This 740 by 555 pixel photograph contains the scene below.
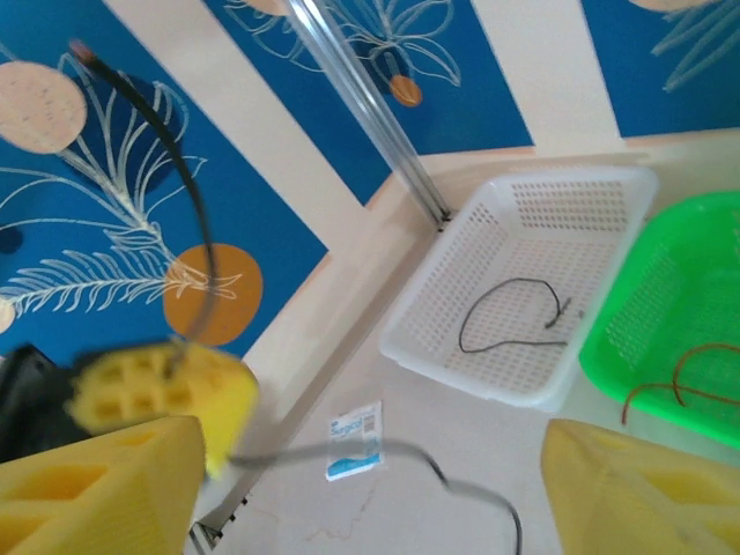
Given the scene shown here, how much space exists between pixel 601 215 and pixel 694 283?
153 mm

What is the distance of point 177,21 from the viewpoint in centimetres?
61.6

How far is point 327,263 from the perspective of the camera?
0.826 m

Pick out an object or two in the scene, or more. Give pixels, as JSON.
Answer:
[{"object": "black cable", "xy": [522, 280]}]

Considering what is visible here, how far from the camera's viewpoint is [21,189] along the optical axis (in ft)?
1.781

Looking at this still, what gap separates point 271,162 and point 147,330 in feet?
1.040

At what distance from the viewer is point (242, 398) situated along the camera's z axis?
0.590 ft

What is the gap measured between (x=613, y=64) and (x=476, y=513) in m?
0.529

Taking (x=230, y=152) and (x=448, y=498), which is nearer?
(x=448, y=498)

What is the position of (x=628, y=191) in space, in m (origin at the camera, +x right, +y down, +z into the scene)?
(0.333, -0.110, 0.577)

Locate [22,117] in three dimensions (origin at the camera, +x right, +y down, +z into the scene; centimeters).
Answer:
(-41.0, -19.0, 53.4)

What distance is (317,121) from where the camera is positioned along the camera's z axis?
0.769m

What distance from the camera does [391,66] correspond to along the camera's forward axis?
28.47 inches

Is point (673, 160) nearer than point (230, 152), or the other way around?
point (673, 160)

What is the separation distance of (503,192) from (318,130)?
1.066 ft

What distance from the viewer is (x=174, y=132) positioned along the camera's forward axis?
63.5 centimetres

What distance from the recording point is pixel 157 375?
17.7cm
